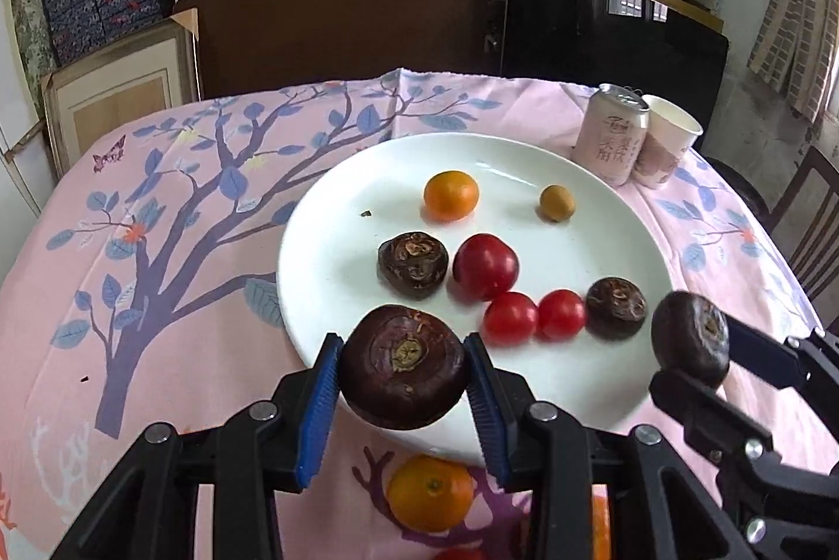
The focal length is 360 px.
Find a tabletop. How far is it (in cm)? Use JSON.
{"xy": [173, 233], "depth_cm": 25.7}
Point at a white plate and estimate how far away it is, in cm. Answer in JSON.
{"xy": [325, 244], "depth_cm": 23.2}
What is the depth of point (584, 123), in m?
0.303
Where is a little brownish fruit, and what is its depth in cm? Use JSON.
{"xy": [558, 203], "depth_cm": 25.5}
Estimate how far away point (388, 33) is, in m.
0.861
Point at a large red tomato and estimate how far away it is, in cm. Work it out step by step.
Position in the image: (484, 266)
Edge pixels: (454, 281), (514, 252)
Span in the image = sqrt((514 - 454)**2 + (281 - 252)**2) = 67 px
Actual span ~ 3.8 cm
Depth = focal length * actual span / span in the image = 360 * 3.8 / 67 = 20.4 cm
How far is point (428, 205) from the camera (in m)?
0.251
